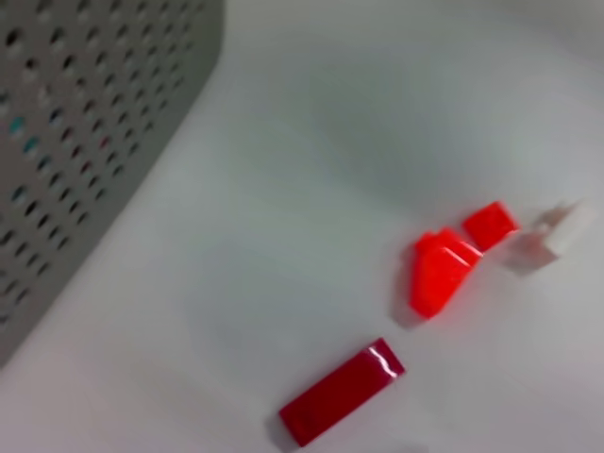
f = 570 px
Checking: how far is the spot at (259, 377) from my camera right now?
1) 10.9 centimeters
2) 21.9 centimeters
2)
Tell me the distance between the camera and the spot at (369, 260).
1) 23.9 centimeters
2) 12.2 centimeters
1)
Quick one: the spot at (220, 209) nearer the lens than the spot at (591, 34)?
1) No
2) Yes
2)
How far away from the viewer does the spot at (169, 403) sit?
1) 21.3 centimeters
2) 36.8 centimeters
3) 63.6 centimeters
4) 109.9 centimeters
1)
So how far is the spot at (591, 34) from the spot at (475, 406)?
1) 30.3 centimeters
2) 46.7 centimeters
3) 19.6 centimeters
3)
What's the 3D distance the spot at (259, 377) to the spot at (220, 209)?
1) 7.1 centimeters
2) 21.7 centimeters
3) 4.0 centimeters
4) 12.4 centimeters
1)
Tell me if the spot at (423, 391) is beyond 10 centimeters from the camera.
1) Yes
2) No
1)
